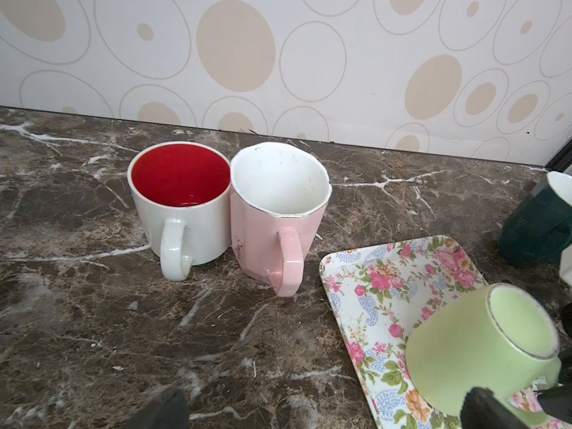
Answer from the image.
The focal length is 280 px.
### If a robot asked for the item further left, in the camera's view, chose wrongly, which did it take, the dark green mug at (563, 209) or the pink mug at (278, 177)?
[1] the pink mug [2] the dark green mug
[2] the dark green mug

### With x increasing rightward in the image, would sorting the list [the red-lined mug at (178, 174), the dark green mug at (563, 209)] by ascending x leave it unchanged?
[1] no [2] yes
[2] yes

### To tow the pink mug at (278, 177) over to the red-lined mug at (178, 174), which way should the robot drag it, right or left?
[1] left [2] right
[1] left

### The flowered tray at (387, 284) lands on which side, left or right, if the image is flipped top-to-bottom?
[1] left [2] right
[2] right

